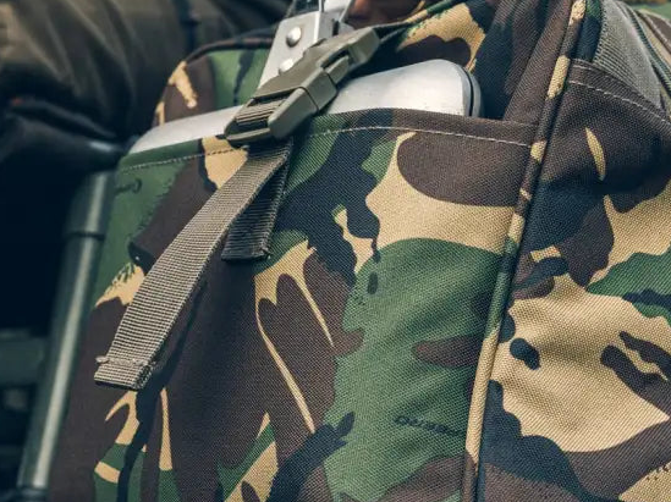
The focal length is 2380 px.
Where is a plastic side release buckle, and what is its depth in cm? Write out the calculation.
Location: (301, 89)
Edges: (229, 143), (374, 31)
Size in pixels = sqrt((374 - 229)**2 + (143 - 31)**2) = 183 px
Real size ~ 7.7 cm
Distance = focal length * real size / size in pixels = 2380 * 7.7 / 183 = 100.1 cm
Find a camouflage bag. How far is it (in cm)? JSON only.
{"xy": [425, 386], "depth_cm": 91.3}
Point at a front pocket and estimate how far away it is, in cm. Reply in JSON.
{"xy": [292, 409], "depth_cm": 95.0}
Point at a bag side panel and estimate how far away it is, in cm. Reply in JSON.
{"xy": [625, 370], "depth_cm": 92.4}
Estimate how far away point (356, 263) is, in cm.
94.8
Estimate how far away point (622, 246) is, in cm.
93.3
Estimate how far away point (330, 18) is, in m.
1.048
